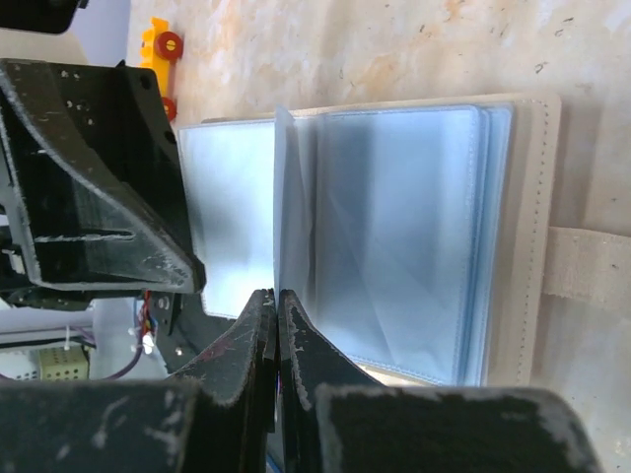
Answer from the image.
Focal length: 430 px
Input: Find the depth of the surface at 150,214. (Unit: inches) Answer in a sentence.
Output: The surface at 150,214 has a depth from the camera of 7.0 inches.
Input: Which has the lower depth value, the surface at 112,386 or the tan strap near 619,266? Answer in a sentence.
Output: Of the tan strap near 619,266 and the surface at 112,386, the one nearer the lens is the surface at 112,386.
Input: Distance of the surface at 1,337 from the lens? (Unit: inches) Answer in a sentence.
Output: From where the picture was taken, the surface at 1,337 is about 26.8 inches away.
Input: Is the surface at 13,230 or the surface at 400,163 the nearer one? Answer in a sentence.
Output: Of the surface at 13,230 and the surface at 400,163, the lower depth value goes to the surface at 400,163.
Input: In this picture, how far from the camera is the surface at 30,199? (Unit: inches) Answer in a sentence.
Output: The distance from the camera to the surface at 30,199 is 7.0 inches.
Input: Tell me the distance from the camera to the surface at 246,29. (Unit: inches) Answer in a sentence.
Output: The distance from the camera to the surface at 246,29 is 12.6 inches.
